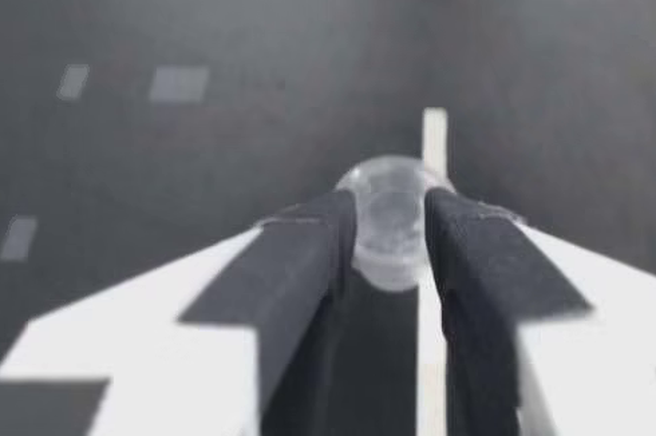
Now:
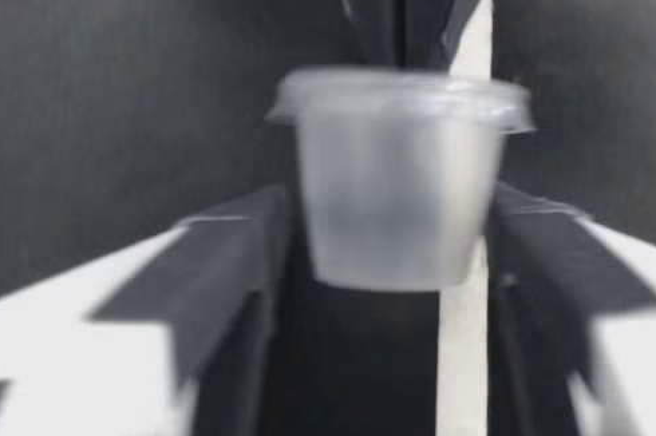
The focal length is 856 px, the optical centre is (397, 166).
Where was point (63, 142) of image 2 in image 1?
[218, 221]
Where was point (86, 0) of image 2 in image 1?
[229, 153]
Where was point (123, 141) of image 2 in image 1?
[250, 220]
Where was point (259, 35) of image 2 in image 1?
[321, 168]
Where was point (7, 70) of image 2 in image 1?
[187, 187]
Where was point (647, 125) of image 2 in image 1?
[529, 208]
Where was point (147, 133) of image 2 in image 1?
[263, 216]
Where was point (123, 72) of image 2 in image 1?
[249, 187]
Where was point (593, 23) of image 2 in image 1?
[500, 159]
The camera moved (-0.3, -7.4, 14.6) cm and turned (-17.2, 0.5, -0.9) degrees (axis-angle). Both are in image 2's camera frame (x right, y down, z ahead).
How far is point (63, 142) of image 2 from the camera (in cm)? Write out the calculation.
In image 1: (218, 221)
Lens distortion: small
Without the rotation = (218, 221) rotated by (17.2, -0.5, 0.9) degrees = (206, -43)
Parallax in y = -43 − 142 = -185 px
Pixels from centre = -43 − 166 = -209 px
Depth = (focal length × move down − pixels from centre × move ahead) ÷ parallax = (856 × (-7.4) − (-209) × 14.6) ÷ (-185) = (-6334.4 − (-3051.4)) ÷ (-185) = -3283 ÷ (-185) = 17.7 cm
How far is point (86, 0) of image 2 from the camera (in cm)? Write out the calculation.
In image 1: (229, 153)
Lens distortion: small
Without the rotation = (229, 153) rotated by (17.2, -0.5, 0.9) degrees = (215, -116)
Parallax in x = 215 − 86 = 129 px
Pixels from centre = 215 − 397 = -182 px
Depth = (focal length × move right − pixels from centre × move ahead) ÷ parallax = (856 × (-0.3) − (-182) × 14.6) ÷ 129 = (-256.8 − (-2657.2)) ÷ 129 = 2400.4 ÷ 129 = 18.6 cm
